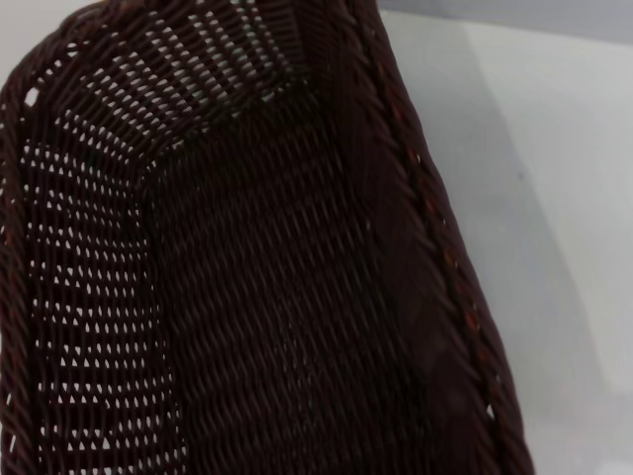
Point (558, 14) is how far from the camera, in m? 0.329m
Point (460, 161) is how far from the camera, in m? 0.341m
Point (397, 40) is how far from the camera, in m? 0.380m
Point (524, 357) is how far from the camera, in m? 0.303m
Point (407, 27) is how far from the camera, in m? 0.379m
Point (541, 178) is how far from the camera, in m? 0.320m
